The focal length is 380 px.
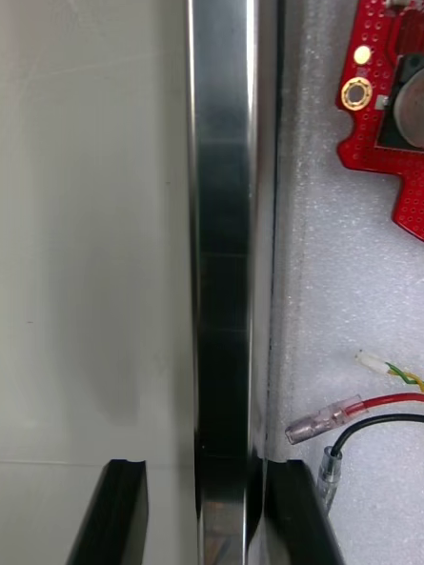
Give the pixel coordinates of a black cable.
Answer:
(392, 418)

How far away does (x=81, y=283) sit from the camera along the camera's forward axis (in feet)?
0.338

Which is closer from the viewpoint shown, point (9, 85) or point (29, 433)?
point (9, 85)

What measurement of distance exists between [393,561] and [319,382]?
0.071 m

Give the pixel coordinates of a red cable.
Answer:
(399, 397)

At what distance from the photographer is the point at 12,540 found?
134 mm

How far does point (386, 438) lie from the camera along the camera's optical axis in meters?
0.106

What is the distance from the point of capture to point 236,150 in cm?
6.2

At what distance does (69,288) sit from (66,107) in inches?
1.81

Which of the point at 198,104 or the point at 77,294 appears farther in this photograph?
the point at 77,294

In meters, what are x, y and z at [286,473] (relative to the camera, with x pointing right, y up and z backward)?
(0.018, -0.047, -0.092)

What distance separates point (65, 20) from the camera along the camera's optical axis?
0.085 m

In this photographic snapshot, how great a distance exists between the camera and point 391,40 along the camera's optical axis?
72mm

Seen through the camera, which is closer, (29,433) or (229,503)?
(229,503)

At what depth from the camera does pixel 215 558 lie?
0.086 metres

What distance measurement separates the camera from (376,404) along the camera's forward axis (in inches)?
3.96

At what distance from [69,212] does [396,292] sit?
8.6cm

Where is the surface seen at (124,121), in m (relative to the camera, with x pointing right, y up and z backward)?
(-0.021, 0.039, -0.090)
